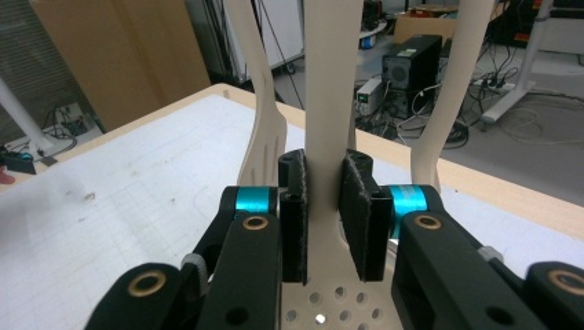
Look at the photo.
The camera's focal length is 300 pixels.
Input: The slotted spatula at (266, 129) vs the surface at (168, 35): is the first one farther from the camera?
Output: No
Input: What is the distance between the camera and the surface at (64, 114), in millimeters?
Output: 2004 mm from the camera.
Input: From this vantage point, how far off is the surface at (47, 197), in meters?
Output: I'd estimate 0.497 m.
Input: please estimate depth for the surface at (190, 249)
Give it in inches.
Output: It's 14.1 in away.
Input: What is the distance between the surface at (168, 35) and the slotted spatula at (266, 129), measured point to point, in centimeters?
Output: Roughly 193.1 cm in a straight line.
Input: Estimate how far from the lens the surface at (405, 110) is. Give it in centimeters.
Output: That's 164.9 cm.
